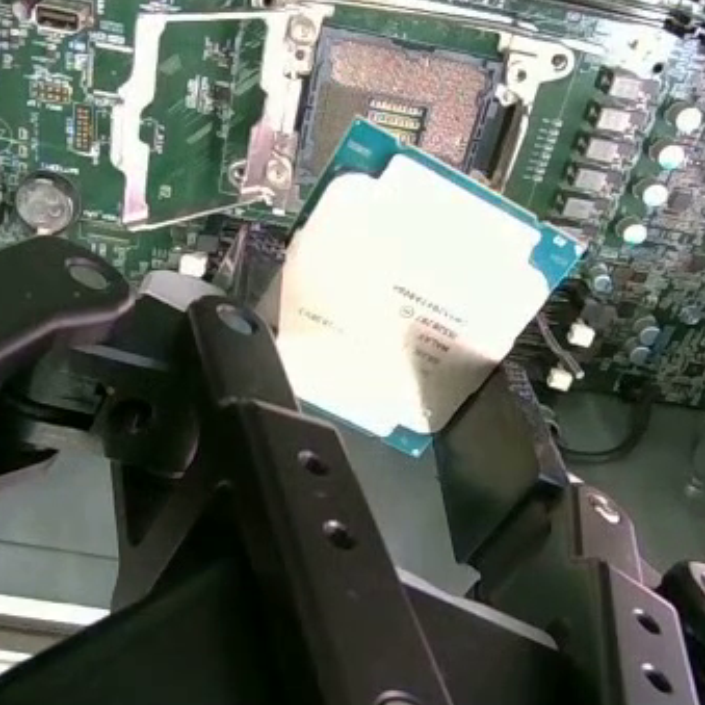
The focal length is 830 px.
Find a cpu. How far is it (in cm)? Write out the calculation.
Position in the image: (414, 298)
Endpoints: (294, 237), (504, 356)
Span in the image = sqrt((504 - 294)**2 + (356 - 237)**2) = 241 px
Actual span ~ 4.5 cm
Distance = focal length * actual span / span in the image = 830 * 4.5 / 241 = 15.5 cm
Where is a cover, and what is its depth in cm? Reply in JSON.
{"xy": [179, 105], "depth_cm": 27.2}
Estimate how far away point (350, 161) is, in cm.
14.1
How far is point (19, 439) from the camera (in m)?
0.105
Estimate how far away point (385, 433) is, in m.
0.162
